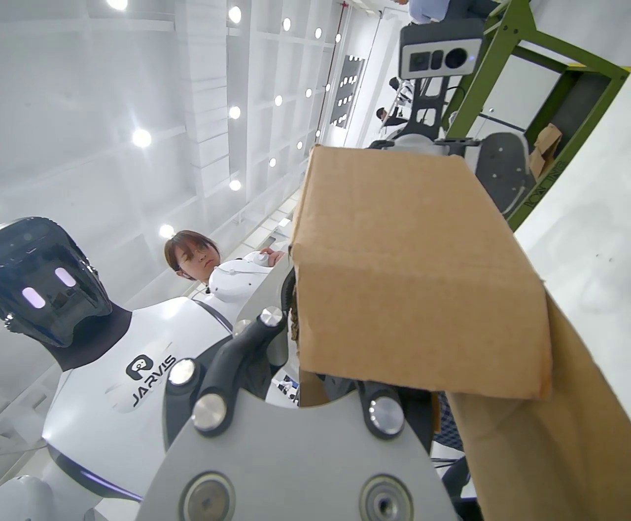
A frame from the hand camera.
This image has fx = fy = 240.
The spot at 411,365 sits 6.4cm from the camera.
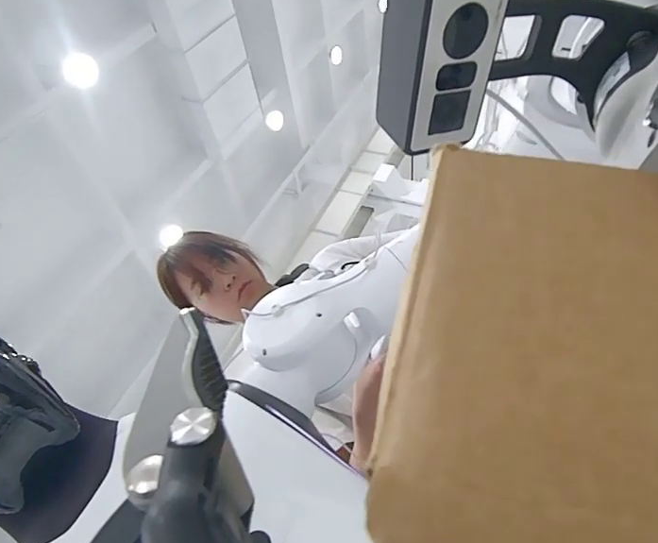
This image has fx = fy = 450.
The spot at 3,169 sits 336.5cm from the camera.
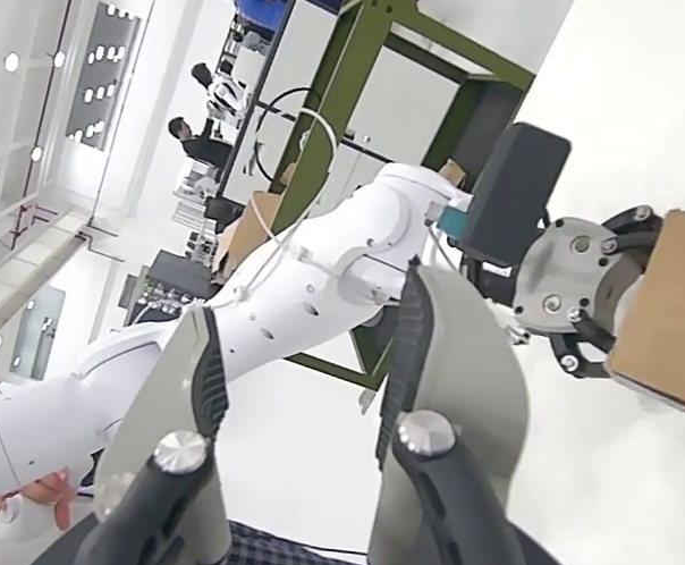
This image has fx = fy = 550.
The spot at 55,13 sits 576.8cm from the camera.
